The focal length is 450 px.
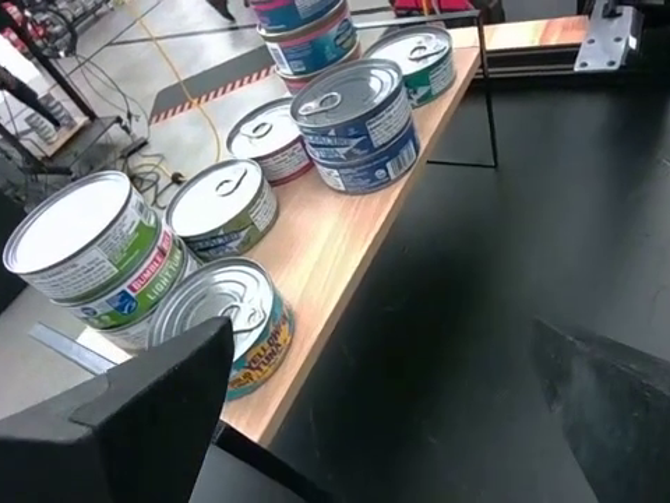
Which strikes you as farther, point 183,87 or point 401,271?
point 183,87

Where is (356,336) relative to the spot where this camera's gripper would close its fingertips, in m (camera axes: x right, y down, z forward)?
(0.010, 0.064, 0.340)

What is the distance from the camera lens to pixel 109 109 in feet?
10.615

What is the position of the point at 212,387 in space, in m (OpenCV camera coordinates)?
(-0.025, 0.028, 0.093)

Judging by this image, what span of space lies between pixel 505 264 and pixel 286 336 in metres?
0.259

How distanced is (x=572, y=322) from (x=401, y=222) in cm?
21.4

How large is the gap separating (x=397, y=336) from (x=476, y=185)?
207 mm

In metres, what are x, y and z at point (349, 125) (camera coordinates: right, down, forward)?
(0.010, -0.085, 0.304)

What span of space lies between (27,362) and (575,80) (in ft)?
7.097

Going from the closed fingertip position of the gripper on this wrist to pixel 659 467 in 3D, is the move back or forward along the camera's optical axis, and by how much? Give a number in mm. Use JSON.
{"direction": "back", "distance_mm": 41}

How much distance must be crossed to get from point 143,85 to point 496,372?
3739mm

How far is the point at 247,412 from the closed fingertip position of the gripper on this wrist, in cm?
17.9

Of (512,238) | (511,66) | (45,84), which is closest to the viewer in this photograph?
(512,238)

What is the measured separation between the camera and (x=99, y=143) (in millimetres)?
3000

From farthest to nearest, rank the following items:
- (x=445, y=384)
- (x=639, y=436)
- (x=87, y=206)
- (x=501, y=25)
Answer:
(x=501, y=25)
(x=445, y=384)
(x=87, y=206)
(x=639, y=436)

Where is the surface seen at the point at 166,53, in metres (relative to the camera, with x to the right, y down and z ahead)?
(-1.372, -1.612, 3.709)

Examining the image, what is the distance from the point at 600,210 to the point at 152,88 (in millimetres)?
3550

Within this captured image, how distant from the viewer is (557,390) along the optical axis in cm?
9.4

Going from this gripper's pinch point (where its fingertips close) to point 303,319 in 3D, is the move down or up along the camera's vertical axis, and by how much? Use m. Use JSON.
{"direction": "down", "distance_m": 0.024}

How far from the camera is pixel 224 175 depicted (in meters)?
0.375

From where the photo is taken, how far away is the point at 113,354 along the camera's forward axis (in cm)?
32.1

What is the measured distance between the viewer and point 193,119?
2.826m

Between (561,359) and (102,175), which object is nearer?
(561,359)

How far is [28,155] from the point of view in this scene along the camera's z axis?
2682 millimetres

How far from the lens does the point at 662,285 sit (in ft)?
1.218

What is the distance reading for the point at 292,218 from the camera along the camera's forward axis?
14.17 inches

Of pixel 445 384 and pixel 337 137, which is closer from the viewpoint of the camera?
pixel 337 137
